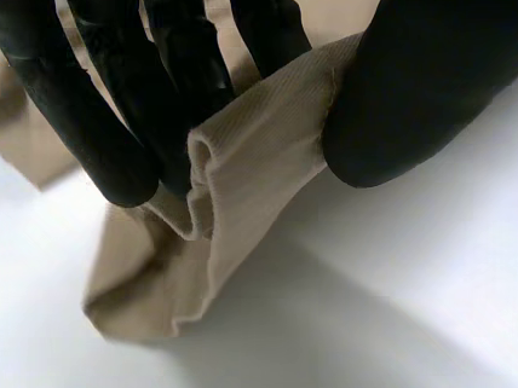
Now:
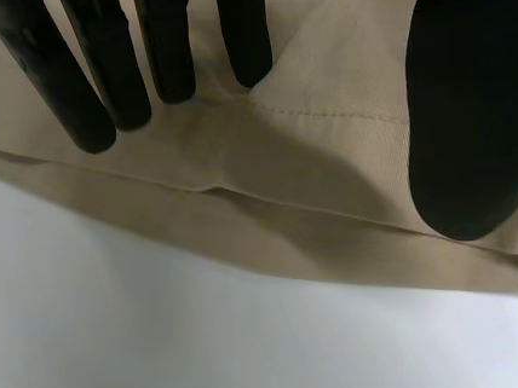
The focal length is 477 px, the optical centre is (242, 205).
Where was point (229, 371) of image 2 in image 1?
out of view
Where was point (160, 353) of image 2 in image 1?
out of view
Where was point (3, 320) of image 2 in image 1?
out of view
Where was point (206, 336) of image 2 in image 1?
out of view
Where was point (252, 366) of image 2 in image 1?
out of view
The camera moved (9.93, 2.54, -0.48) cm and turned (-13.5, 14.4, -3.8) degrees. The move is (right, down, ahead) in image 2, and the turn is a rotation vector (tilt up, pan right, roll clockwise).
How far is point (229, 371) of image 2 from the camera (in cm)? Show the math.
Same point in image 1: out of view, so can't triangulate
Estimated depth ≈ 14.6 cm
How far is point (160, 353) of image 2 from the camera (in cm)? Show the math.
Same point in image 1: out of view, so can't triangulate
Estimated depth ≈ 15.2 cm
